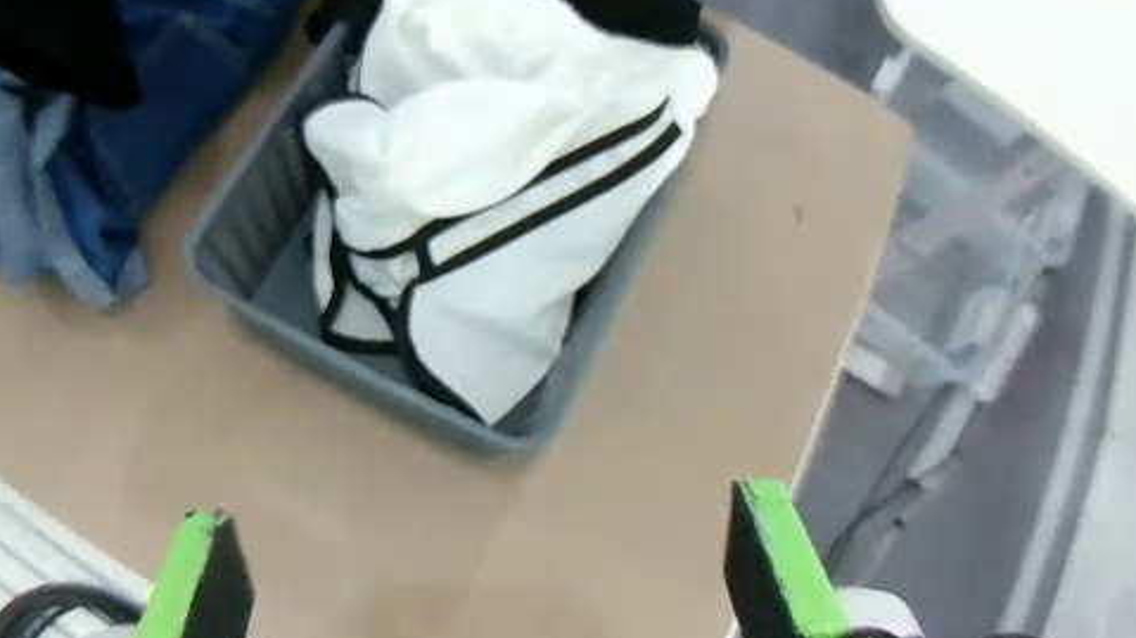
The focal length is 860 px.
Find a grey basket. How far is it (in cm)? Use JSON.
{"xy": [250, 240], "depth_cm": 51.4}
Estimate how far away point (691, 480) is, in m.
0.57
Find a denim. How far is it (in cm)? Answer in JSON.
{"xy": [43, 181], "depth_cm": 49.0}
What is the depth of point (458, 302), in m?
0.51
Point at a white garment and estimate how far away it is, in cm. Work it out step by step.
Position in the image: (508, 134)
Edges: (356, 95), (611, 254)
Span in the image = sqrt((611 - 356)^2 + (254 - 95)^2) = 301 px
Actual span ≈ 17.5 cm
Distance from the camera = focal length * actual span / span in the image = 860 * 17.5 / 301 = 50.0 cm
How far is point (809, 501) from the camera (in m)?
1.54
